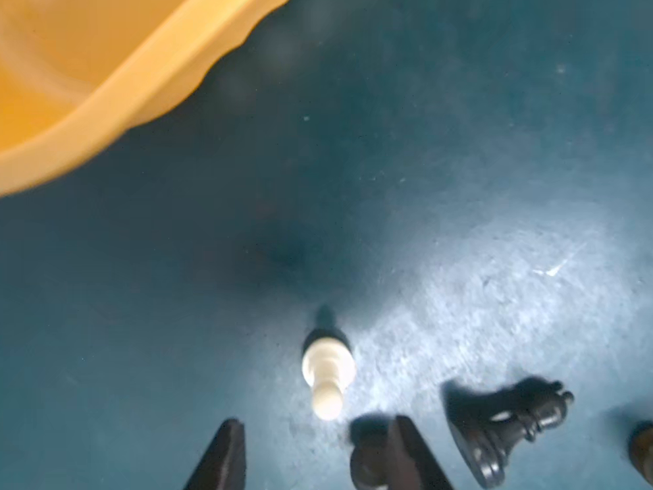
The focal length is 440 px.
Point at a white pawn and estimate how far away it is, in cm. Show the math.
Position in the image: (326, 360)
Edge pixels: (307, 383), (355, 370)
Apparent size = √((355 - 307)² + (383 - 370)²) = 50 px
True size ≈ 1.5 cm
Distance = focal length · true size / apparent size = 440 · 1.5 / 50 = 13.2 cm
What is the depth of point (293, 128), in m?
0.129
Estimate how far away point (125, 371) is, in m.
0.142
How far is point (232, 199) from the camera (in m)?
0.133
